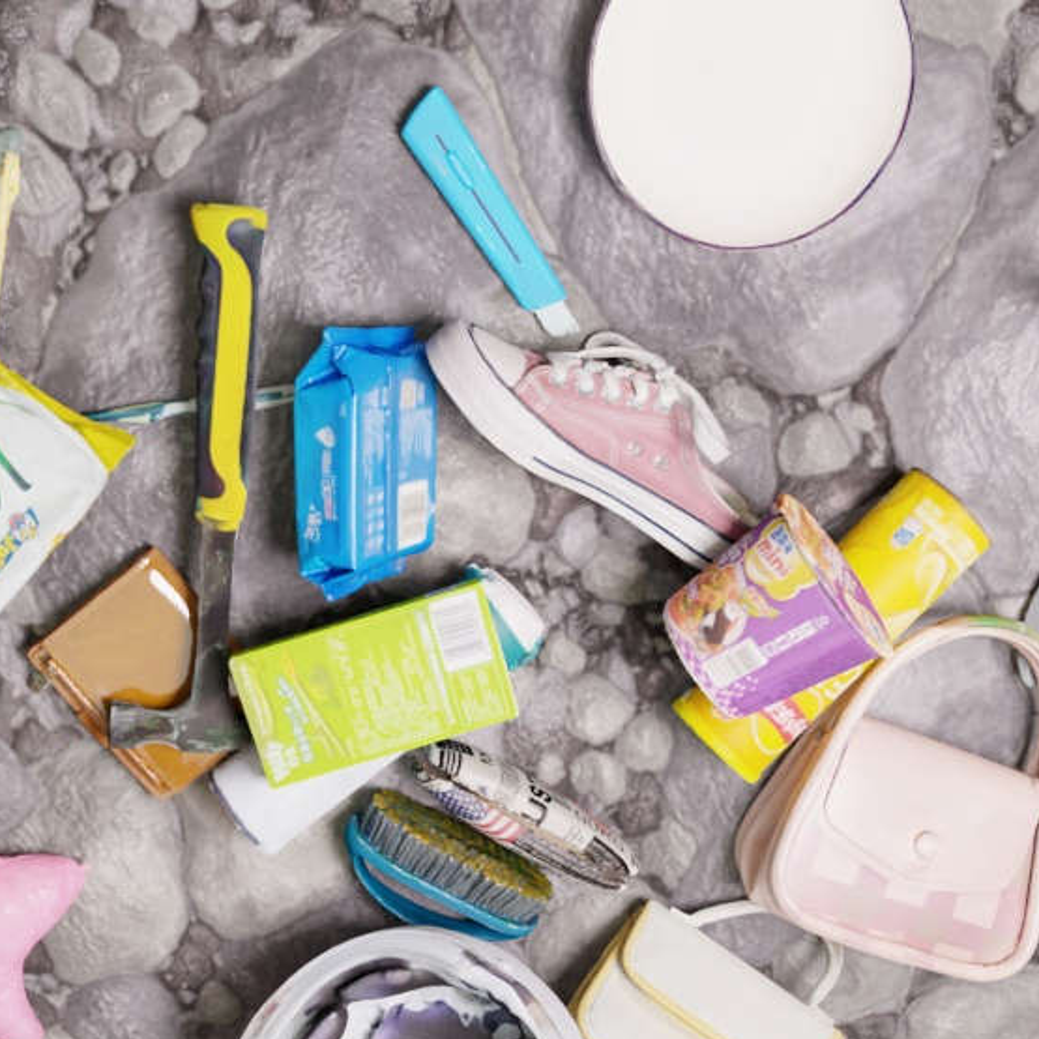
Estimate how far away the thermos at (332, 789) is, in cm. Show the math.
Opposite edges: (237, 823), (523, 592)
True size across the line of sight ≈ 22.9 cm
Size in pixels = √((523 − 237)² + (823 − 592)²) = 368 px
Focal length ≈ 1720 px
Depth = focal length × true size ÷ size in pixels = 1720 × 22.9 ÷ 368 = 107.0 cm
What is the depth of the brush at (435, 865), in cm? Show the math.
Opposite edges: (346, 822), (534, 929)
True size across the line of sight ≈ 14.0 cm
Size in pixels = √((534 − 346)² + (929 − 822)²) = 216 px
Depth = focal length × true size ÷ size in pixels = 1720 × 14.0 ÷ 216 = 111.5 cm
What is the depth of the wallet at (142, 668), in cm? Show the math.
Opposite edges: (85, 600), (221, 762)
True size across the line of sight ≈ 13.1 cm
Size in pixels = √((221 − 85)² + (762 − 600)²) = 212 px
Depth = focal length × true size ÷ size in pixels = 1720 × 13.1 ÷ 212 = 106.3 cm
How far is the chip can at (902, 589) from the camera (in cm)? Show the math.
Opposite edges: (708, 747), (957, 498)
True size across the line of sight ≈ 22.1 cm
Size in pixels = √((957 − 708)² + (747 − 498)²) = 352 px
Depth = focal length × true size ÷ size in pixels = 1720 × 22.1 ÷ 352 = 108.0 cm
